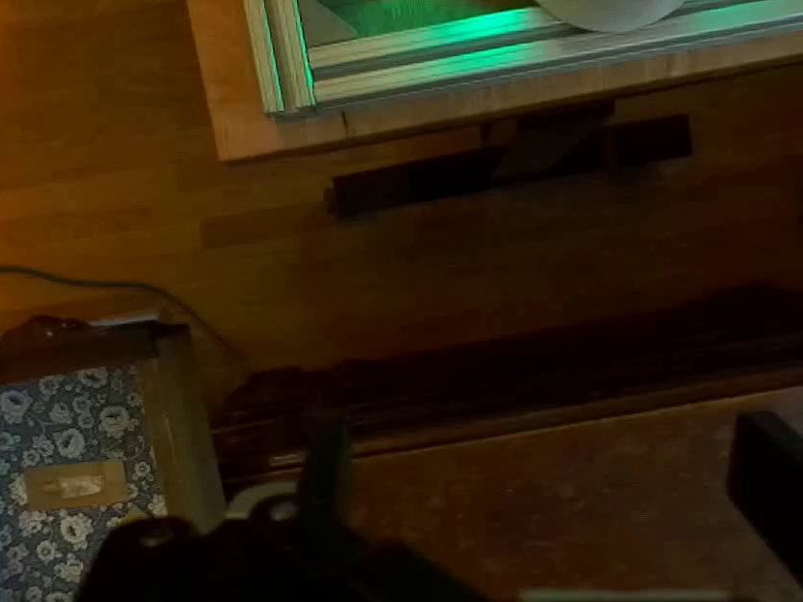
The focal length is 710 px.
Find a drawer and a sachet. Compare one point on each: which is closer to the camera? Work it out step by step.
Drawer: at (181, 431), depth: about 46.1 cm
Sachet: at (74, 484), depth: about 51.2 cm
Comparison: 46.1 < 51.2
Closer to the camera: drawer
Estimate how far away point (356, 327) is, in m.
1.401
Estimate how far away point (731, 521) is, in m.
0.533
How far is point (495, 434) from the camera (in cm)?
53.3
